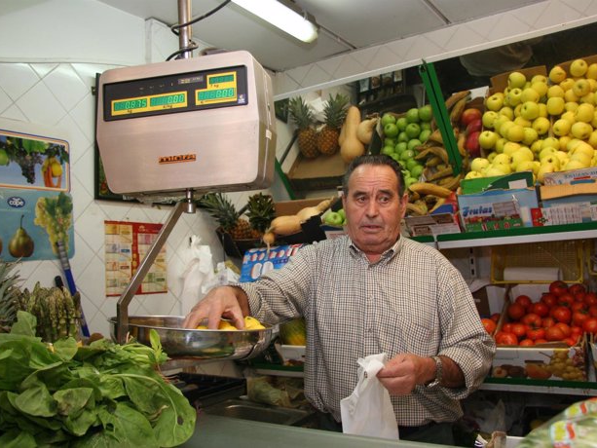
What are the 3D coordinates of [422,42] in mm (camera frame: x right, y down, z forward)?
(1054, -1548, 4269)

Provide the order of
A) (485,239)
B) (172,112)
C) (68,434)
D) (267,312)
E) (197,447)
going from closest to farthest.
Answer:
1. (68,434)
2. (197,447)
3. (172,112)
4. (267,312)
5. (485,239)

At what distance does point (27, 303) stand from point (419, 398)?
1454 mm

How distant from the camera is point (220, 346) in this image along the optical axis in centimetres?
120

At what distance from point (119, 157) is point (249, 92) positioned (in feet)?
1.46

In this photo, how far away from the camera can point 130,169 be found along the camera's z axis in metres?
1.48

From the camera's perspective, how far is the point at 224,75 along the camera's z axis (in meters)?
1.40

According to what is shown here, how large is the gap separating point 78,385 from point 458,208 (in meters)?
2.38

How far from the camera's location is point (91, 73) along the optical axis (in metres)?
3.15

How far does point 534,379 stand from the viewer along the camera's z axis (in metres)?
2.58

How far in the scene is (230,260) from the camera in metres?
4.13

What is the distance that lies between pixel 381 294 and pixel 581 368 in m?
1.18

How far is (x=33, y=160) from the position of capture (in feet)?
9.08

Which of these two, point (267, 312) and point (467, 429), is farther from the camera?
point (467, 429)

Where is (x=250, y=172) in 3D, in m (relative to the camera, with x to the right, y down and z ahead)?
(-0.13, -0.14, 1.40)

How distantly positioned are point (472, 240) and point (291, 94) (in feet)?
6.06

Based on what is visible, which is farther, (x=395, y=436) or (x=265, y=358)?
(x=265, y=358)

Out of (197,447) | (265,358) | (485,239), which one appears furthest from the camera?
(265,358)

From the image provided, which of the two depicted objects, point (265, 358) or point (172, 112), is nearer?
point (172, 112)

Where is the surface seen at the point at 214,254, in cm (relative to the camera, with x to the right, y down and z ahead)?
(-68, 25, 407)

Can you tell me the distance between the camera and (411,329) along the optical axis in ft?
6.78

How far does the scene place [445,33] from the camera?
13.7 ft

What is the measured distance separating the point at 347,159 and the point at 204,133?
95.9 inches
